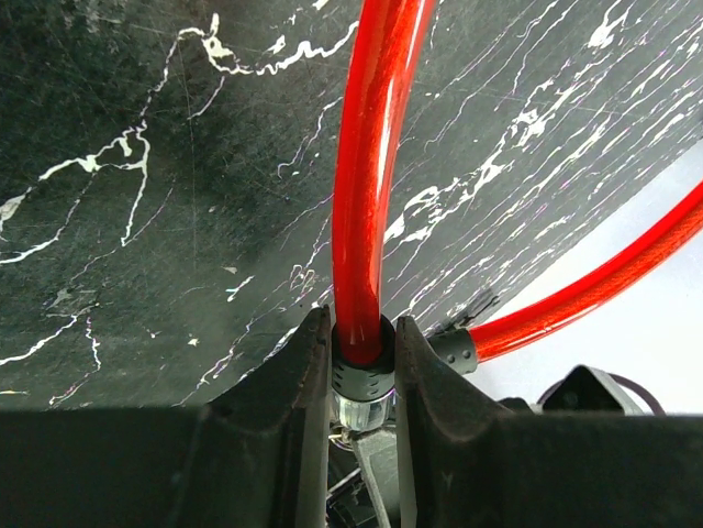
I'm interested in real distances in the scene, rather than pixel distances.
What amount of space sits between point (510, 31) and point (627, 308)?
2.081 feet

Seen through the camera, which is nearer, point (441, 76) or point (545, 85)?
point (441, 76)

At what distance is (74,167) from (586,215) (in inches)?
21.73

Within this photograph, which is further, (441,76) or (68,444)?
(441,76)

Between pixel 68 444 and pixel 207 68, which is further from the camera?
pixel 207 68

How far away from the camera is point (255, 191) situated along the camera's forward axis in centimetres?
15.2

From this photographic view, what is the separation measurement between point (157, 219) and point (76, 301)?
1.42 inches

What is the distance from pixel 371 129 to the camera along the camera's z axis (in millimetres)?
98

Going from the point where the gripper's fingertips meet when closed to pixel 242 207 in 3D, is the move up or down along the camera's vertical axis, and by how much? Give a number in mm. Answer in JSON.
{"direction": "up", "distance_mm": 37}

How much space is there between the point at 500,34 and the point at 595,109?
6.03 inches

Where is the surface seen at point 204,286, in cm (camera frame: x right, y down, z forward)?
(-5.4, 0.8, 17.8)

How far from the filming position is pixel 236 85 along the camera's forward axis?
11.6cm

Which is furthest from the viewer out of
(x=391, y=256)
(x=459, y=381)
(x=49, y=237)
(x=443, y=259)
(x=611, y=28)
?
(x=443, y=259)

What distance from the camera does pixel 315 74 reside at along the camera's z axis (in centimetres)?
12.9

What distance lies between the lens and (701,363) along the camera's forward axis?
629 millimetres

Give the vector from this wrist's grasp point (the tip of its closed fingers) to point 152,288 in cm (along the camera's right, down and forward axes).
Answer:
(-7.0, -1.1, 1.1)

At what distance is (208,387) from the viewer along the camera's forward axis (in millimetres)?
258

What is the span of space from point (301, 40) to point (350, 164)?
38mm

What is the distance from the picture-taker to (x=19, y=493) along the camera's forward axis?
0.031 m

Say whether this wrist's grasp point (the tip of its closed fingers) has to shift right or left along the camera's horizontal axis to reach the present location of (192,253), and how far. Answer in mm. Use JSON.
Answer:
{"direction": "left", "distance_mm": 56}

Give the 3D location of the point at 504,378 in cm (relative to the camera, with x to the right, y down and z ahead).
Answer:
(24.2, 18.1, 73.7)

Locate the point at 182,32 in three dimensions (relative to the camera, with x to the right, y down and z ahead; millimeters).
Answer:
(-34, -47, 98)

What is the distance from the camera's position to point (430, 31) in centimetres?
14.1

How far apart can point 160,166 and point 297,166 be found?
45 millimetres

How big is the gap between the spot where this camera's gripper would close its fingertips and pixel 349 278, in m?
0.034

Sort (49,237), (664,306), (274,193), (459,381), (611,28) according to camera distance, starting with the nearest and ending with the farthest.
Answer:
(459,381), (49,237), (274,193), (611,28), (664,306)

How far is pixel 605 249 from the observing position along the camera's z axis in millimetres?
693
